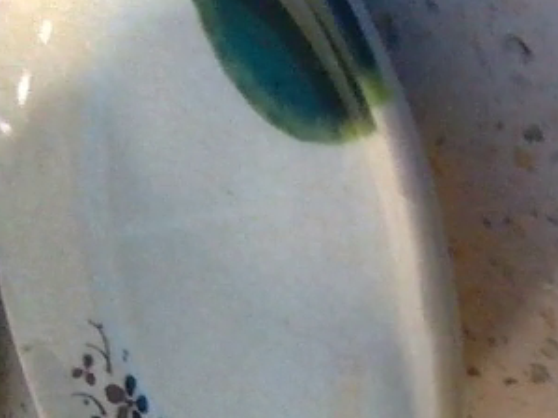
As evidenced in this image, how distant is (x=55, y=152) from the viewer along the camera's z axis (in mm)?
174

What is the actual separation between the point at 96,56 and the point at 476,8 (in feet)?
0.293

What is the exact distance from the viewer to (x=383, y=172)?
0.089 m

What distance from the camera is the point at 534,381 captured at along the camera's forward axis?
0.093 metres

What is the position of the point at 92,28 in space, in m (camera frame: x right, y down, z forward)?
(-0.036, -0.035, 0.153)

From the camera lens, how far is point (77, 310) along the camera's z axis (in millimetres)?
183

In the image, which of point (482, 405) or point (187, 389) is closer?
point (482, 405)

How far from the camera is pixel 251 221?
0.432 ft

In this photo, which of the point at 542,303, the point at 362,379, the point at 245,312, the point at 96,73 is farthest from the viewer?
the point at 96,73

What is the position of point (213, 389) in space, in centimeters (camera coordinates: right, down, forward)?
(-1.3, 3.7, 15.2)

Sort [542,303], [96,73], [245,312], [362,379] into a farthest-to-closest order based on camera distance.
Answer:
1. [96,73]
2. [245,312]
3. [362,379]
4. [542,303]

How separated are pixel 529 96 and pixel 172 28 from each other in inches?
2.83

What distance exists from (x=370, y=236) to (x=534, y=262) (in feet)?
0.084

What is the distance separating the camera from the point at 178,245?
15.3 cm

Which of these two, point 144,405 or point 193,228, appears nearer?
point 193,228

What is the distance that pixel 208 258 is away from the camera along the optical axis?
145 millimetres

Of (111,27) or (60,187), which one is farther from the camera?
(60,187)

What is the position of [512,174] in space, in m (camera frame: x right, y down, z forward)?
(0.030, -0.005, 0.091)

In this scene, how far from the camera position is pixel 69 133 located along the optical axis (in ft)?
0.559

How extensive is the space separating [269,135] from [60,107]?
0.066 metres

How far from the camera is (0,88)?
0.172 metres

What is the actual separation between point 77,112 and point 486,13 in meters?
0.103
